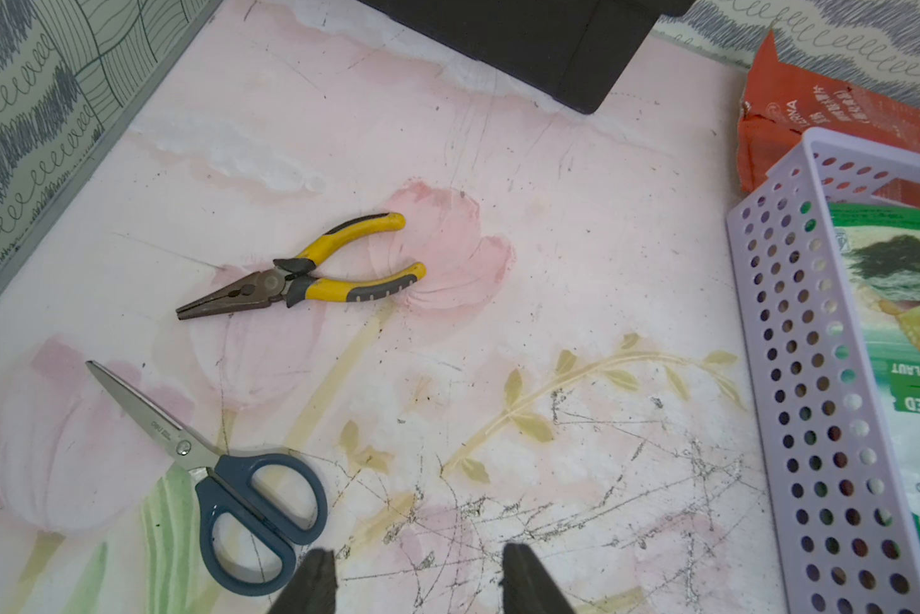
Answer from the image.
how far left-right is the basket at (837, 483) relative to the hand
[A] right: 24.3cm
[B] left: 24.3cm
Answer: A
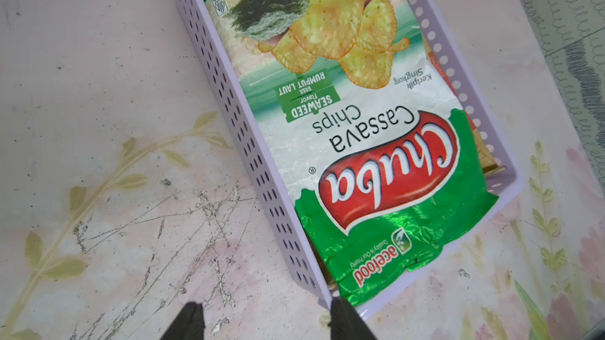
how far left-right is the chip bag at (364, 123) relative to the hand
[A] right: 8.2cm
[B] left: 8.2cm
Answer: A
